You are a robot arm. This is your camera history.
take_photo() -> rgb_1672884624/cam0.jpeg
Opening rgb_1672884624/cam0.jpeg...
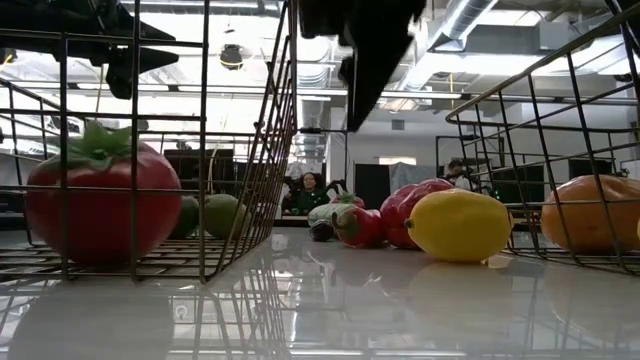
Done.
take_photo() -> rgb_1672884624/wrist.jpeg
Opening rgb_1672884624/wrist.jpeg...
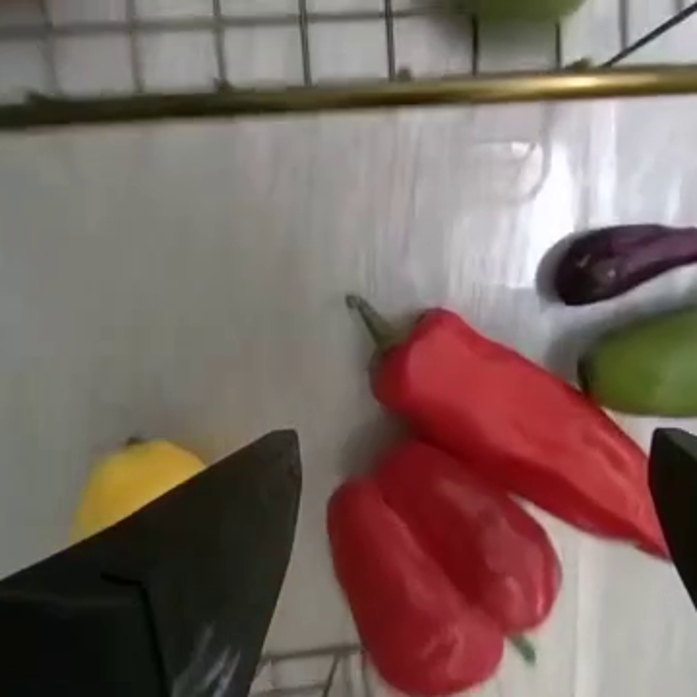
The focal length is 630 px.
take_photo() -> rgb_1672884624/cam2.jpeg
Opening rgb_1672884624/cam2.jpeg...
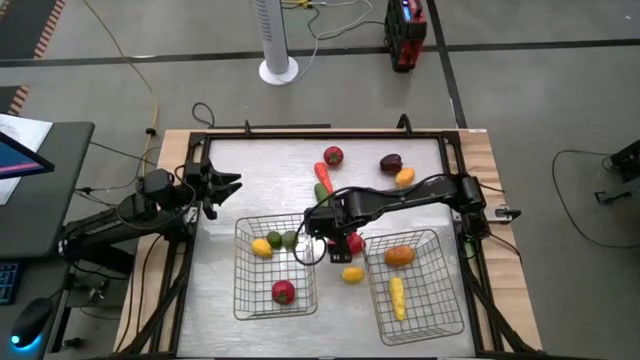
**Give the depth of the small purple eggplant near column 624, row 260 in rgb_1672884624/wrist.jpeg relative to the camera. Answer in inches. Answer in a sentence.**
The camera is 8.1in from the small purple eggplant near column 624, row 260 in rgb_1672884624/wrist.jpeg.

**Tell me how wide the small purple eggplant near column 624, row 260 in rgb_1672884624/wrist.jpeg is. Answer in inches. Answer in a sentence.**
I'd estimate 0.8in.

